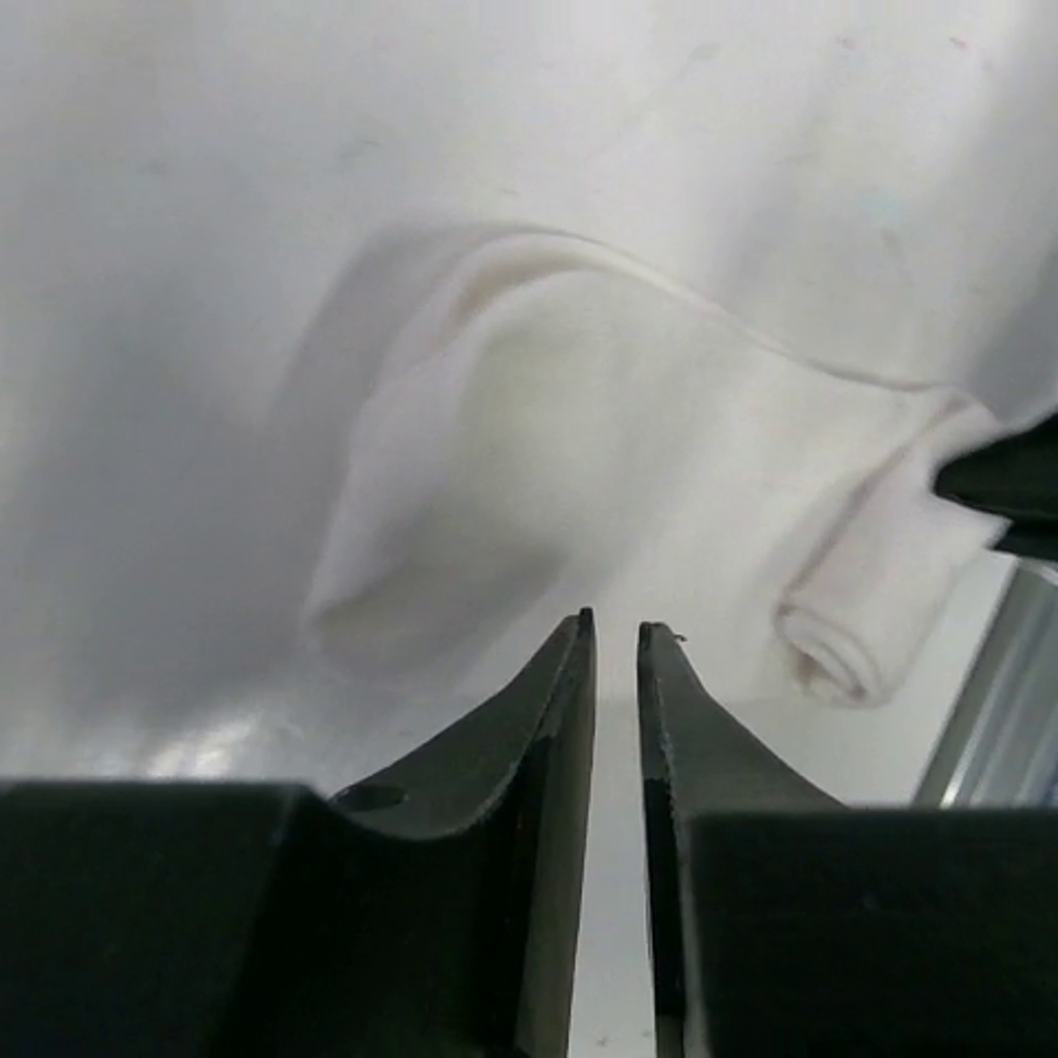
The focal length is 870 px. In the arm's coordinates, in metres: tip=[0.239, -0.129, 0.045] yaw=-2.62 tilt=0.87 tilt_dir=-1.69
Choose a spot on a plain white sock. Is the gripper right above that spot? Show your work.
Plain white sock: at (589, 419)
Spot straight below the gripper: (516, 583)
Offset right in the image ≈ 0.017 m
Offset up in the image ≈ 0.034 m
Image right, in the arm's axes = (cos(yaw), sin(yaw)) = (cos(-2.62), sin(-2.62)) = (-0.867, -0.498)
Image up, in the arm's axes = (-sin(yaw), cos(yaw)) = (0.498, -0.867)
Move = offset right × image right + offset up × image up = 0.017 × (-0.867, -0.498) + 0.034 × (0.498, -0.867) = (0.002, -0.038) m
Target = tip + move = (0.239, -0.129) + (0.002, -0.038) = (0.241, -0.167) m
Distance to move = √(0.002² + (-0.038)²) = 0.038 m
Lined up (within 0.02 m)? 0.038 ≥ 0.02, so no
